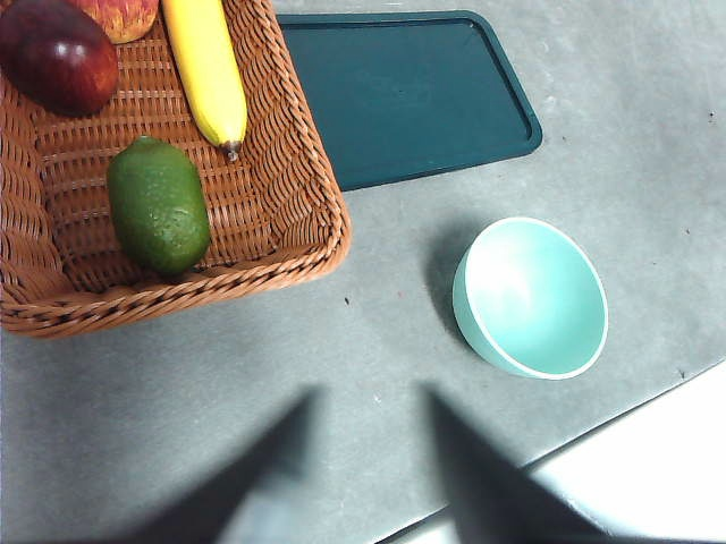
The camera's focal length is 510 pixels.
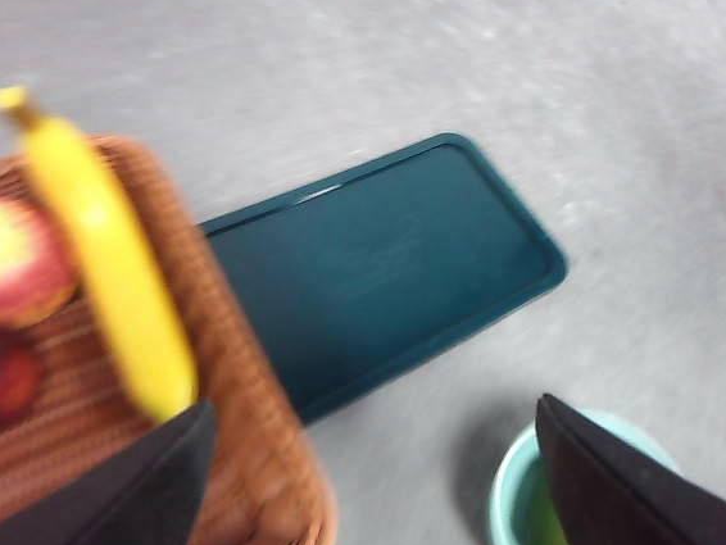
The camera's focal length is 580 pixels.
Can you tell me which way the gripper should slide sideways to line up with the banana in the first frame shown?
Left.
